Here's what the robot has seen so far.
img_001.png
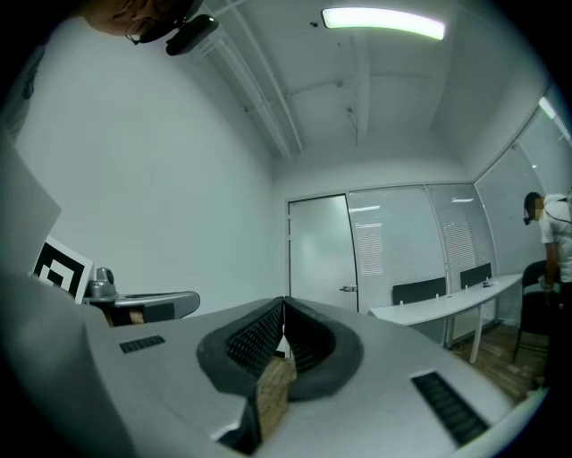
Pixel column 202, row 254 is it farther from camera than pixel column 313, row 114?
no
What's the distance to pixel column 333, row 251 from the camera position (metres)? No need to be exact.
roughly 1.8 m
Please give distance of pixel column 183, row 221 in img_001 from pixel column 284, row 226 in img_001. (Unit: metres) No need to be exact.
roughly 1.5 m
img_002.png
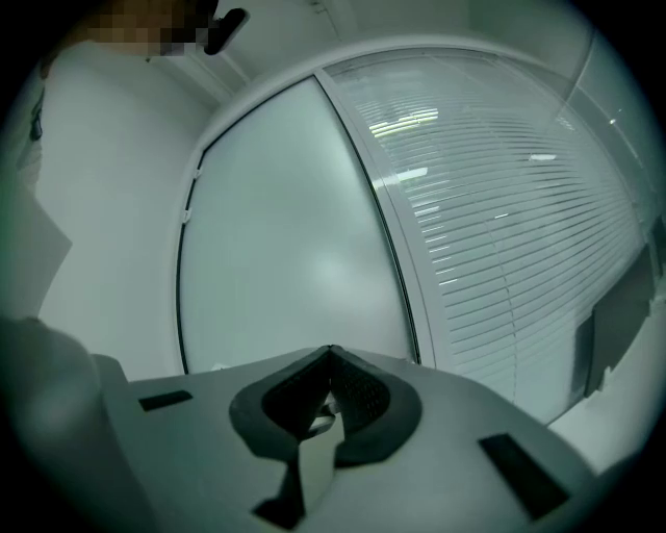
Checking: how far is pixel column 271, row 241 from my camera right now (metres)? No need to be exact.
roughly 0.4 m
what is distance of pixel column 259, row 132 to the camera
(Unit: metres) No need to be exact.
roughly 0.5 m
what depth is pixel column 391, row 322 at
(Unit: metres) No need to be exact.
roughly 0.3 m
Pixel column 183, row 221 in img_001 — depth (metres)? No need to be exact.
roughly 0.8 m
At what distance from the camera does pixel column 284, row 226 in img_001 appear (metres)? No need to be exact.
roughly 2.1 m
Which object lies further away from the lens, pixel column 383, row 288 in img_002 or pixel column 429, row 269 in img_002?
pixel column 383, row 288 in img_002
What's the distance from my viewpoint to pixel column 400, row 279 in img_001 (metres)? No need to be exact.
roughly 1.3 m
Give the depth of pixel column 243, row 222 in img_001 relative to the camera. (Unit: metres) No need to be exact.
roughly 1.5 m
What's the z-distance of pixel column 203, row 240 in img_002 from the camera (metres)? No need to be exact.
roughly 0.5 m
